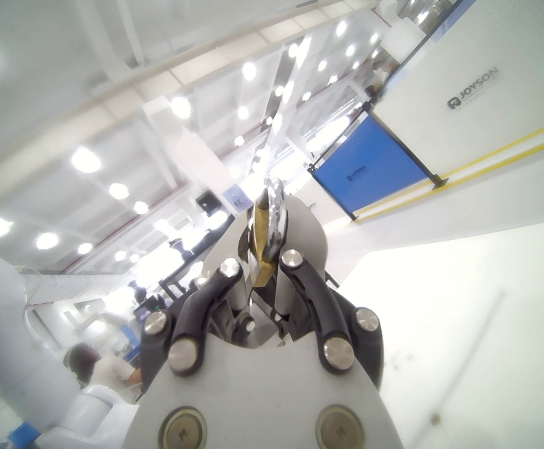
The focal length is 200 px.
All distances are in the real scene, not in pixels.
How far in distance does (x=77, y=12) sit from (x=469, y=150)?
3.89 m

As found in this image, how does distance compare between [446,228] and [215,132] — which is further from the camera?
[215,132]

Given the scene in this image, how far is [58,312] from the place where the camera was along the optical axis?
3954mm

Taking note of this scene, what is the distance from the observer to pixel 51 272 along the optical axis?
13.078ft

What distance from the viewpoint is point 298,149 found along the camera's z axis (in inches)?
237.92

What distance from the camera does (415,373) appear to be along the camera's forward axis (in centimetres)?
27.7

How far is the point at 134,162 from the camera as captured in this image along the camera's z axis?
3.51m

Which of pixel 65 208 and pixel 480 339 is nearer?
pixel 480 339

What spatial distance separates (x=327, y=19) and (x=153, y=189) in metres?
4.99

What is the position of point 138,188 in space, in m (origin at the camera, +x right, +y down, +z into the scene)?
(-2.625, -0.582, 4.128)

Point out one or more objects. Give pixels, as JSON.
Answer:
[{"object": "lock", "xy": [272, 236]}]

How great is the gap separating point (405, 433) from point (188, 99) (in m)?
3.97

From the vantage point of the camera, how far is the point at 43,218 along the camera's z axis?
294.8 cm

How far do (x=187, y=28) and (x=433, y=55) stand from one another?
3.02 metres

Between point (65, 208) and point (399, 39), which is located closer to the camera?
point (65, 208)

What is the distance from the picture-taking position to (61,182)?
276.0 cm

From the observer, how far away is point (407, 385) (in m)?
0.27

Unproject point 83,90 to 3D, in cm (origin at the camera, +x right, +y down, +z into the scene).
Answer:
(-222.5, -154.3, 232.0)
